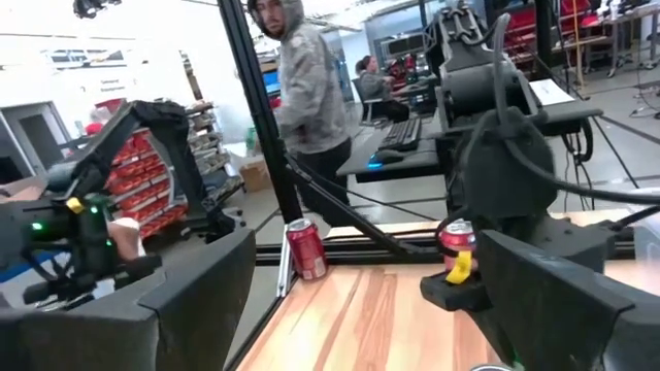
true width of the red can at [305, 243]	6.3 centimeters
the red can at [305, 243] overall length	12.7 centimeters
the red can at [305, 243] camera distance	67.2 centimeters
